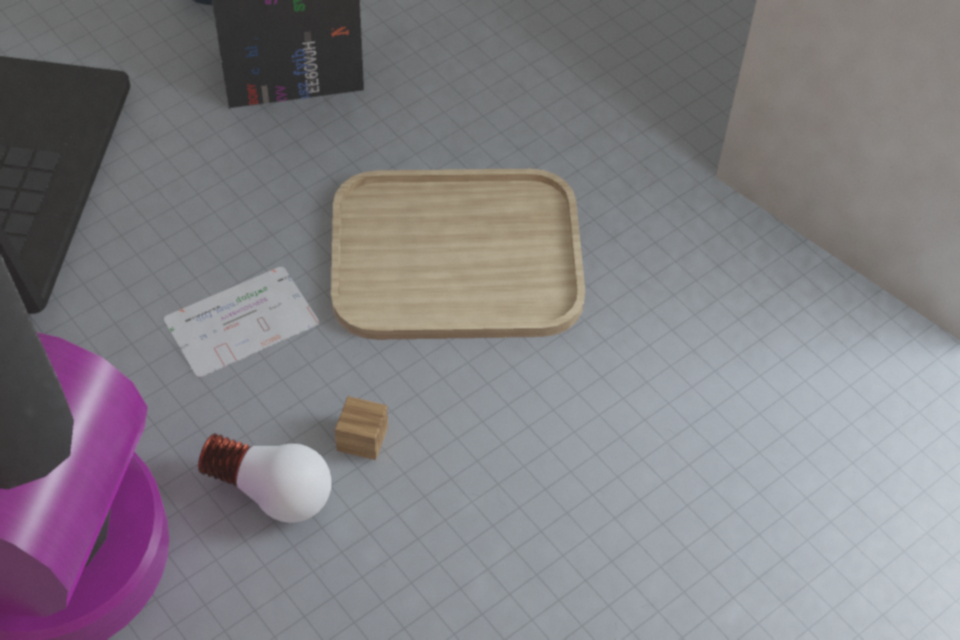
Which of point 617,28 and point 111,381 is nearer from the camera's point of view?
point 111,381

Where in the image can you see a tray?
(456, 254)

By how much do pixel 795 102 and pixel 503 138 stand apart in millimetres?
217

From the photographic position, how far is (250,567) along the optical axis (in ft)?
2.889

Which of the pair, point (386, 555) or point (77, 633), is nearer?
point (77, 633)

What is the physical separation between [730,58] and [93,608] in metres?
0.613

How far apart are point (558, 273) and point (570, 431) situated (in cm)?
12.0

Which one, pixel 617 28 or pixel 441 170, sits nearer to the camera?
pixel 441 170

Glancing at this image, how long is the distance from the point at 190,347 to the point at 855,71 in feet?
1.456

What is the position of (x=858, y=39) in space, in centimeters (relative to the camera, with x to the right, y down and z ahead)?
(22.2, -16.4, 89.4)

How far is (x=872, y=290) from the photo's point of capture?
3.319 ft

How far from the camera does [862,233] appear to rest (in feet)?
3.260

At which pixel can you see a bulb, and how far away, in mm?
[270, 475], 868 mm

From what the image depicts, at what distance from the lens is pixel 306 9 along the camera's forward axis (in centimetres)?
103.1

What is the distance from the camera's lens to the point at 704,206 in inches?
41.35

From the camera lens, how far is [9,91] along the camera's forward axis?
1079 mm

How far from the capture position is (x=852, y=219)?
992 mm

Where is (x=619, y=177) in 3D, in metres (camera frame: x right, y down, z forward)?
(0.097, -0.099, 1.064)

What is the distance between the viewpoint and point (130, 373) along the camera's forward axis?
3.138 ft
